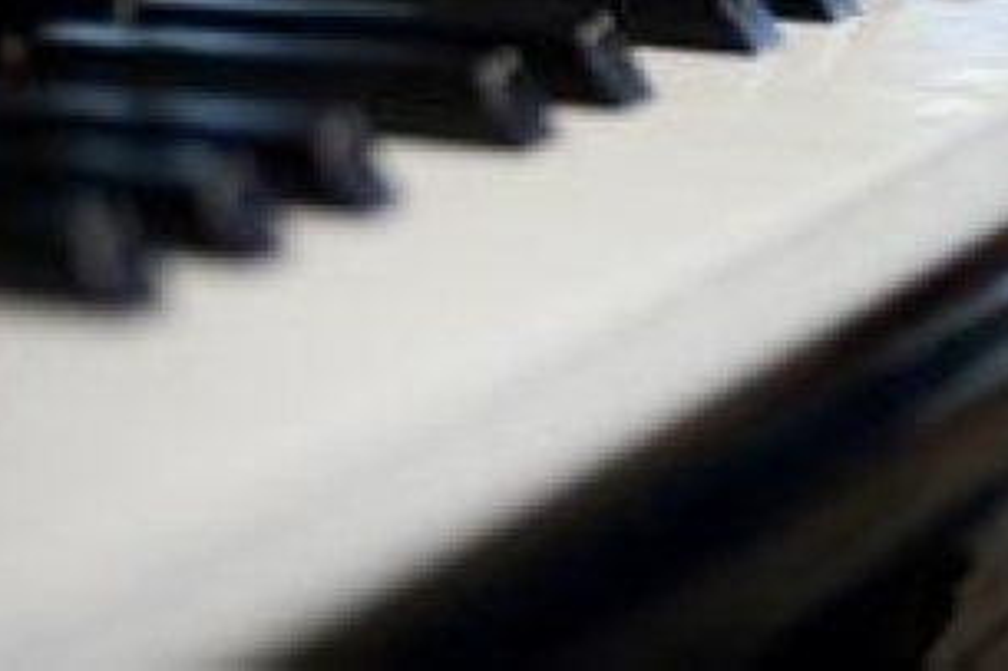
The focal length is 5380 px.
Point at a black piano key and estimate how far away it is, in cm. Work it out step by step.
Position in the image: (312, 77)
Edge pixels: (28, 44), (543, 104)
Apparent span = sqrt((543 - 28)^2 + (104 - 44)^2) = 518 px
Real span ≈ 7.5 cm
Distance from the camera = focal length * real span / apparent span = 5380 * 7.5 / 518 = 77.9 cm
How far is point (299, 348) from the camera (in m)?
0.689
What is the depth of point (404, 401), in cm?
67.9
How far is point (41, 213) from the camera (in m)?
0.703
